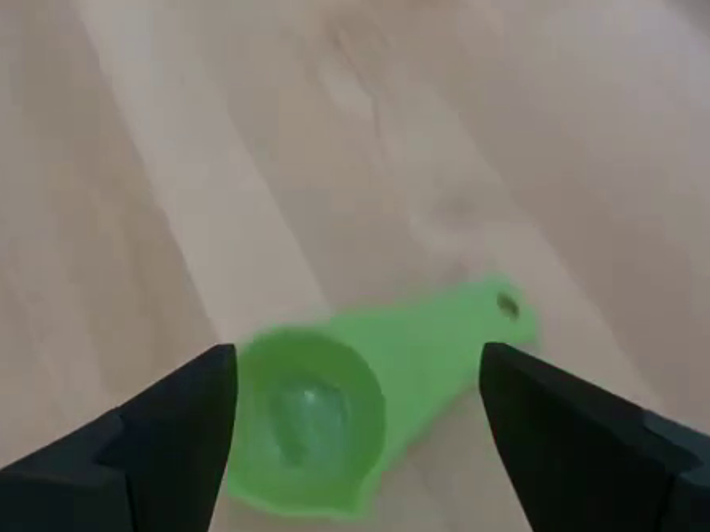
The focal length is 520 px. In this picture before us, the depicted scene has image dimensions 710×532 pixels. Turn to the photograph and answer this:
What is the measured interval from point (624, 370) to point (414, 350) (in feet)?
0.266

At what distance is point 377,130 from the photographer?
22.7 cm

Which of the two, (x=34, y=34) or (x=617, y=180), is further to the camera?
(x=34, y=34)

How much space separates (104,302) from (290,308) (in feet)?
0.241

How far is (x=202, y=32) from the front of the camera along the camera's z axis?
249 millimetres

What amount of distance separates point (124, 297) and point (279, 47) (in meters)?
0.138

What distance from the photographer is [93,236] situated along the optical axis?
0.205 metres

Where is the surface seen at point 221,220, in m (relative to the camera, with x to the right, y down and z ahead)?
(-0.055, -0.019, 0.209)

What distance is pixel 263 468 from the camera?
14.4cm

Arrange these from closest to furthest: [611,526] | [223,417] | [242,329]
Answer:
[611,526], [223,417], [242,329]

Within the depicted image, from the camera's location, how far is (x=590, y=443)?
0.073 m

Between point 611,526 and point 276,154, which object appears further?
point 276,154

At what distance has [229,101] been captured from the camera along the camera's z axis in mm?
233

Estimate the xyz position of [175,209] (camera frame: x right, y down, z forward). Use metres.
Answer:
(-0.075, -0.024, 0.210)

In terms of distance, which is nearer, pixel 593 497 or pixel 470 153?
pixel 593 497

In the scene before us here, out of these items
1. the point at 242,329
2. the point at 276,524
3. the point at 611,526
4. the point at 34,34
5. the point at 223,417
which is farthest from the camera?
the point at 34,34

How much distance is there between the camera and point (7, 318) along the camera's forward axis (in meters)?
0.190

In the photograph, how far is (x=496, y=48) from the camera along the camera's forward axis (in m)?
0.246

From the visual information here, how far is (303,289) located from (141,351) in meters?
0.065

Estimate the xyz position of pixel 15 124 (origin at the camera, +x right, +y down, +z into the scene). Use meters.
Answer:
(-0.158, -0.066, 0.227)

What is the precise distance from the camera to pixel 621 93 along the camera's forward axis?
0.776 feet

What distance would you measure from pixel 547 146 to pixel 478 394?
11.0 cm

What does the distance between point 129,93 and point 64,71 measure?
0.123 feet
